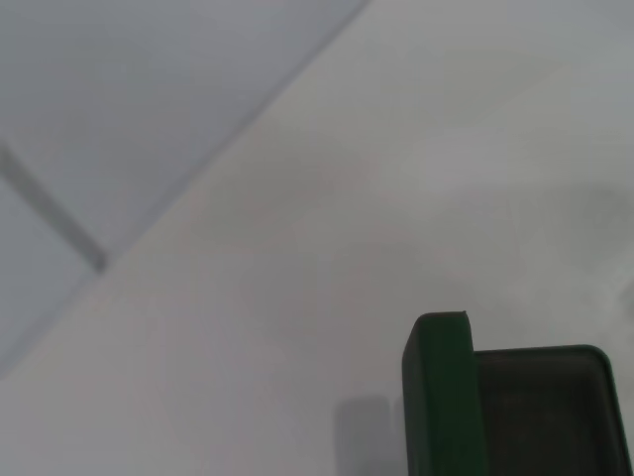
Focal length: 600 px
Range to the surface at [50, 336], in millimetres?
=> 401mm
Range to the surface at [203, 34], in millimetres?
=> 383mm
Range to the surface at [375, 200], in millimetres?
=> 396mm
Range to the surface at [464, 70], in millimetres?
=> 434mm
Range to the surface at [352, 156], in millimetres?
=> 417mm
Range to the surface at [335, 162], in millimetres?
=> 418mm
